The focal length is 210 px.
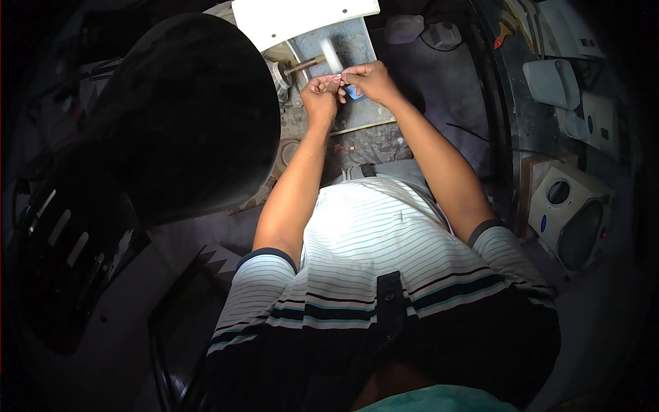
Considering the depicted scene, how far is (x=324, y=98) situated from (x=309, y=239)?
0.898 feet

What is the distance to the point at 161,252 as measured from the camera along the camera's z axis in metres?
2.06

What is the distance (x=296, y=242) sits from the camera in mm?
376

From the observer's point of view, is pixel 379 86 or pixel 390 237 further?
pixel 379 86

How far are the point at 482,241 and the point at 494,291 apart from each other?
3.82 inches

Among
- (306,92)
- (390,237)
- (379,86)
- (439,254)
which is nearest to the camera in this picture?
(439,254)

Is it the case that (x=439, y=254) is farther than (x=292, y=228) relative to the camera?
No

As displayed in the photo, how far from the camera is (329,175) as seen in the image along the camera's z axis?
63.7cm

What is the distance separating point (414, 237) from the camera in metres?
0.27

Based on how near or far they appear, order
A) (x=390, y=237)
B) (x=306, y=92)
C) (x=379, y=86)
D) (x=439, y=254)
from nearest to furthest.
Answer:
(x=439, y=254) → (x=390, y=237) → (x=379, y=86) → (x=306, y=92)

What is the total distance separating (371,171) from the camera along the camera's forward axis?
485mm

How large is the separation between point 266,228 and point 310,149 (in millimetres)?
170

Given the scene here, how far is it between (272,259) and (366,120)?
0.43 m

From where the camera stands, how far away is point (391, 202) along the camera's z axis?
0.33 meters

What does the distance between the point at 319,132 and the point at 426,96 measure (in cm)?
104.1

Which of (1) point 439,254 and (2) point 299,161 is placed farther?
(2) point 299,161

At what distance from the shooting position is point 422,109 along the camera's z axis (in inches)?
41.60

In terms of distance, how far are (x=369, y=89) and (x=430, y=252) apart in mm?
308

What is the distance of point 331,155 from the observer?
59.7 cm

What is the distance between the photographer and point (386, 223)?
30.8 cm

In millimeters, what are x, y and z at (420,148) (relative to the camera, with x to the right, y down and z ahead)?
(176, -126, 349)

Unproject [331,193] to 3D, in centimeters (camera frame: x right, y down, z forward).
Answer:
(1.1, -4.5, 40.3)

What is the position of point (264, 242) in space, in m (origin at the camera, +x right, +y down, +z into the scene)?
(-0.108, 0.044, 0.356)
